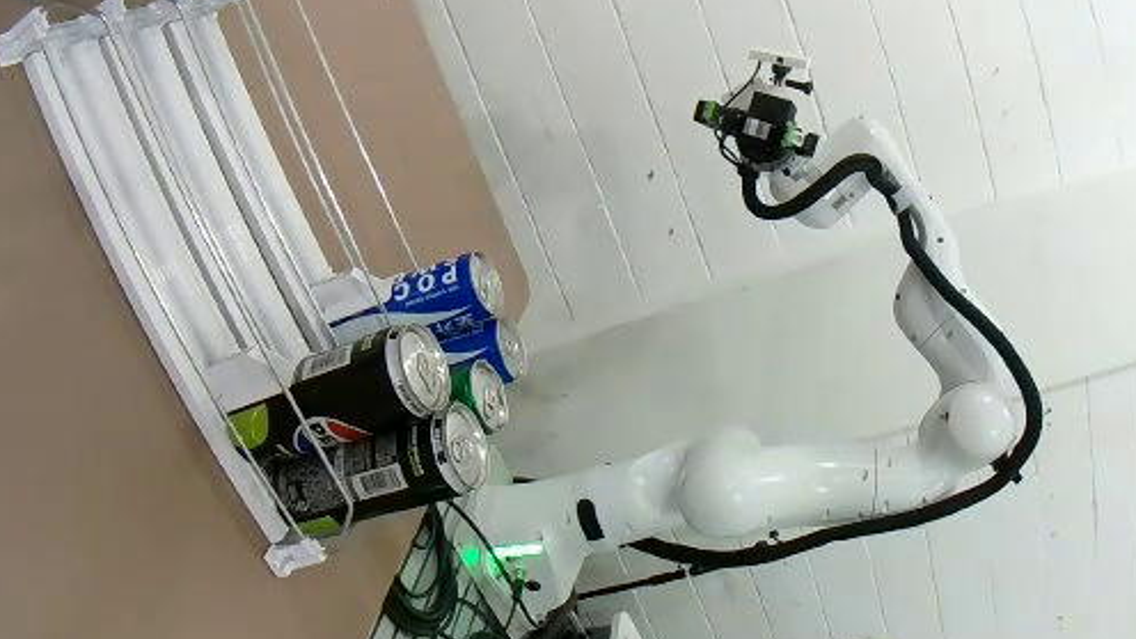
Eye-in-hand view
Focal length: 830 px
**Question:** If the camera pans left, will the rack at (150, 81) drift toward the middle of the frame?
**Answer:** yes

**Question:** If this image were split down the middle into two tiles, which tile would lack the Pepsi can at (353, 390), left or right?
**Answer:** right

